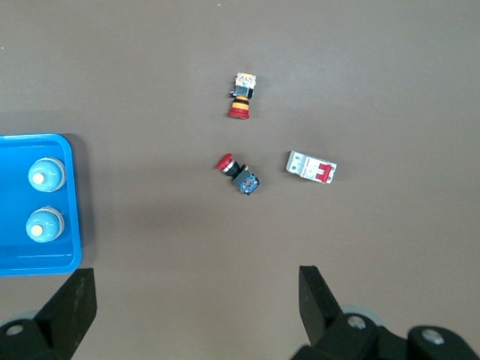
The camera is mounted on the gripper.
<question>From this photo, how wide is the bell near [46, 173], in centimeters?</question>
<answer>About 6.2 cm across.</answer>
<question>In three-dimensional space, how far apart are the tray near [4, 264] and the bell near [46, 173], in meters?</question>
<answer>Just about 0.213 m.</answer>
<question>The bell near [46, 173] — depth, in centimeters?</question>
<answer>It's about 61.4 cm away.</answer>
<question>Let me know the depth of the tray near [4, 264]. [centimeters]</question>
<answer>The tray near [4, 264] sits about 65.8 cm away.</answer>
